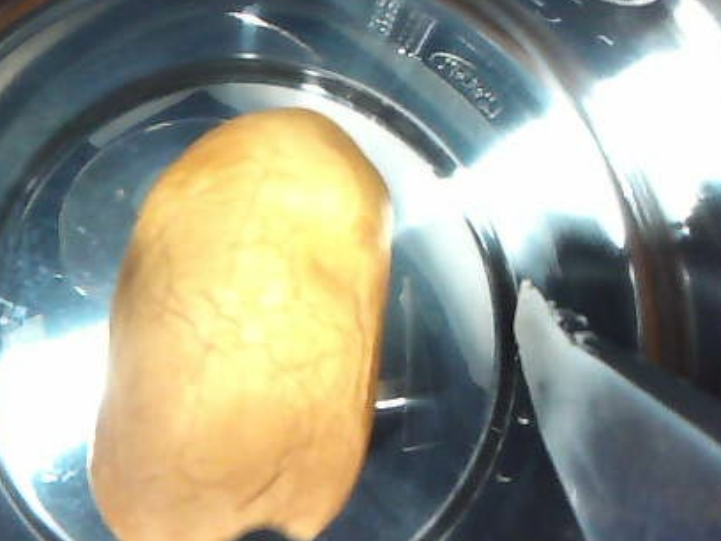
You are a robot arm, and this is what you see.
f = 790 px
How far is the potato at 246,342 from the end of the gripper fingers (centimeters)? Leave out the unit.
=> 0.7
